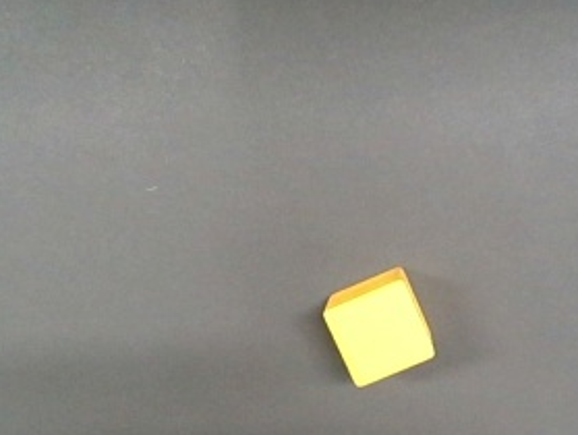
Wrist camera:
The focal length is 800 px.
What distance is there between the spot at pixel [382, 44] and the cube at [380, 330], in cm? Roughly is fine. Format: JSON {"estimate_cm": 17}
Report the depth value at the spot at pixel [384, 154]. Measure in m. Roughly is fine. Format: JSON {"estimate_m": 0.50}
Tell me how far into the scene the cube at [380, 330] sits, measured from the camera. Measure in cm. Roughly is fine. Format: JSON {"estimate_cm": 45}
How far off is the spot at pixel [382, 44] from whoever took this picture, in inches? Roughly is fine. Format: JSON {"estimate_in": 19}
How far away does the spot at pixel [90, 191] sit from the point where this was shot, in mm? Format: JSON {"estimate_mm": 518}
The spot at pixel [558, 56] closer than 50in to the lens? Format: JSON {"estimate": true}
